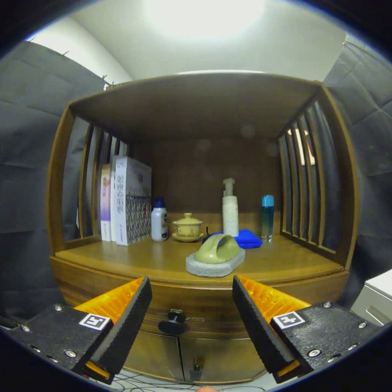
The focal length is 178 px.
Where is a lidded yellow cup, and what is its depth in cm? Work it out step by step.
Position in the image: (186, 227)
Edge pixels: (173, 227), (201, 227)
Apparent size = 201 − 173 = 28 px
True size ≈ 7.4 cm
Distance = focal length × true size ÷ apparent size = 178 × 7.4 ÷ 28 = 47.0 cm
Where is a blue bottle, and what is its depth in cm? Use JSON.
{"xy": [267, 216], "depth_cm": 45.8}
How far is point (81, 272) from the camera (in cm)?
25.1
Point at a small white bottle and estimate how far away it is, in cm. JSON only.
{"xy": [158, 220], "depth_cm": 46.6}
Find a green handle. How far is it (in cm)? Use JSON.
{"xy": [216, 255], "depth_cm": 24.7}
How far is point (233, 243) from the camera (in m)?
0.315
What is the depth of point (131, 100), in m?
0.302
